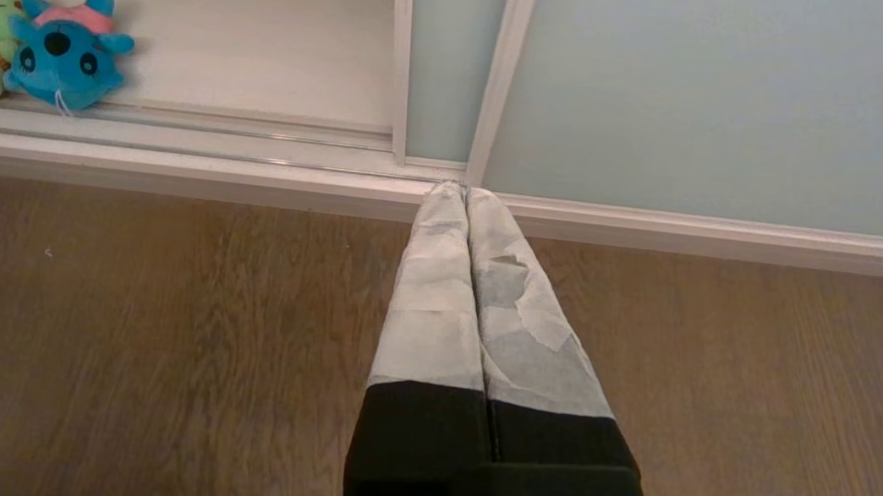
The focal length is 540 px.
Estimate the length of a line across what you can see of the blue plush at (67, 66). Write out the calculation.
True span ≈ 14.9 cm
Edge pixels: (63, 112), (74, 8)
Span in the image = √((74 - 63)² + (112 - 8)²) = 105 px
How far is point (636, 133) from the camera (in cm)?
59.0
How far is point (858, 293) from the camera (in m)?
0.82
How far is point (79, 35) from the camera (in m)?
0.71
